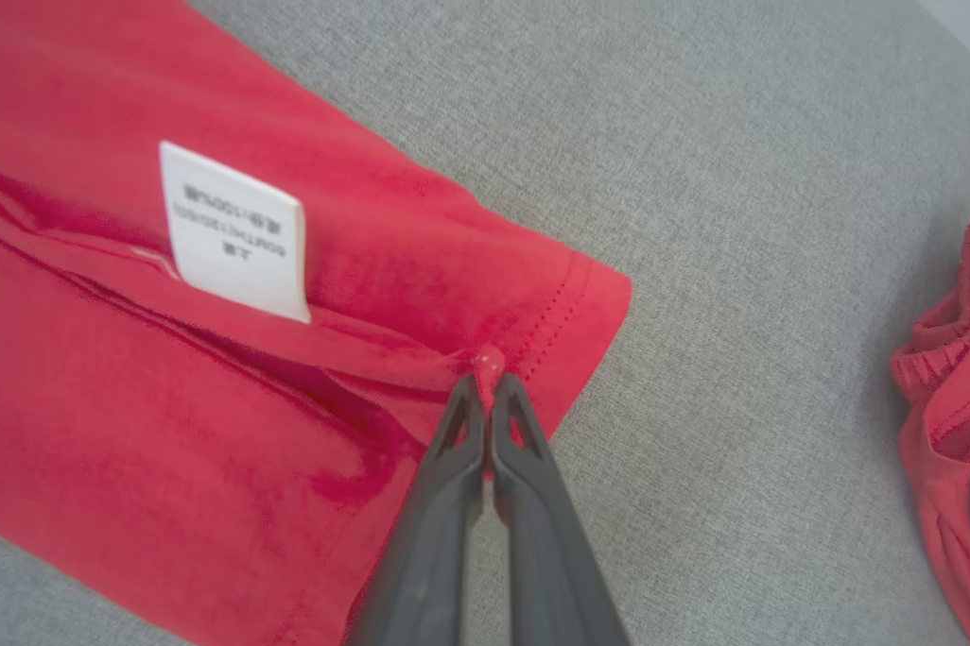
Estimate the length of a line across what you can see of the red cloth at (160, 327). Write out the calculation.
Real span ≈ 15.0 cm
Opposite edges: (24, 547), (306, 92)
Span in the image = sqrt((306 - 24)^2 + (547 - 92)^2) = 535 px
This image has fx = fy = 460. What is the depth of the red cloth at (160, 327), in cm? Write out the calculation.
Depth = focal length * real span / span in the image = 460 * 15.0 / 535 = 12.9 cm
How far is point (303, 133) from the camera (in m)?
0.122
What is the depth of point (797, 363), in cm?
17.4
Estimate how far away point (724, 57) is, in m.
0.181
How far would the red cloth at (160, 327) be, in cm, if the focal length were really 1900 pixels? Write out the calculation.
Depth = focal length * real span / span in the image = 1900 * 15.0 / 535 = 53.3 cm
